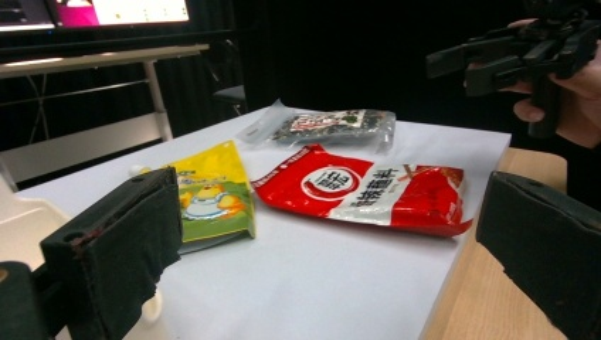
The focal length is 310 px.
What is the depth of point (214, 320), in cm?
20.6
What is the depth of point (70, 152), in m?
1.538
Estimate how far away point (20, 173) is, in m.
1.412
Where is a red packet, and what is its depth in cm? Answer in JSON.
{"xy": [399, 196], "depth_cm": 30.2}
